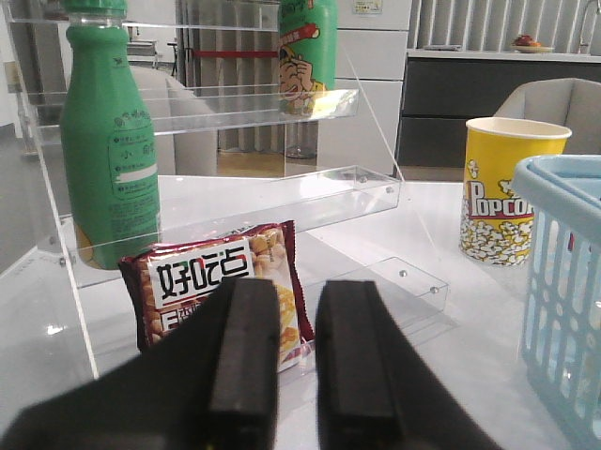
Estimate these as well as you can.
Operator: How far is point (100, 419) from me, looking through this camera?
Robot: Around 6.2 cm
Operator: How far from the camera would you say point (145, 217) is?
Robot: Around 35.9 cm
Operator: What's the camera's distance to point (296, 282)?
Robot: Around 39.9 cm
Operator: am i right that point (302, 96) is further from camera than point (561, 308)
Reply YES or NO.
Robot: YES
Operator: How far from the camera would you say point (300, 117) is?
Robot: Around 50.0 cm
